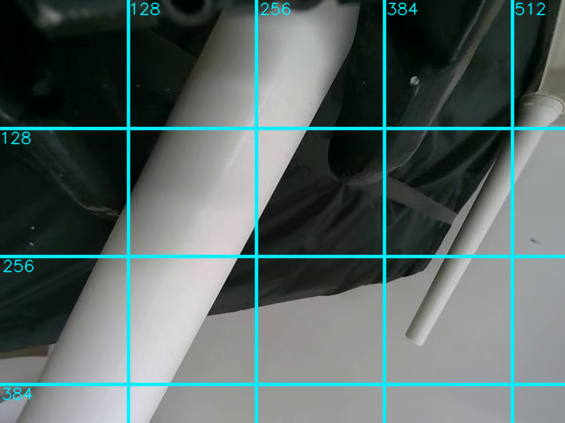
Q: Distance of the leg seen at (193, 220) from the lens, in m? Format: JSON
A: {"estimate_m": 0.080}
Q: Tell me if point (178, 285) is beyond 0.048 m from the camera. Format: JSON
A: {"estimate": true}
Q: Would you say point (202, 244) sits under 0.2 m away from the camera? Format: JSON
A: {"estimate": true}
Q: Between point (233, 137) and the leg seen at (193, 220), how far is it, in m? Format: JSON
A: {"estimate_m": 0.020}
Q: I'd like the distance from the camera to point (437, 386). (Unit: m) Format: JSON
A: {"estimate_m": 0.490}
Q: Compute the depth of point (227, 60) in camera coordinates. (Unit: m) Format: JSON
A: {"estimate_m": 0.076}
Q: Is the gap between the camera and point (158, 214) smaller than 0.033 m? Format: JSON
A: {"estimate": false}
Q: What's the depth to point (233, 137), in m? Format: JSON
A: {"estimate_m": 0.076}
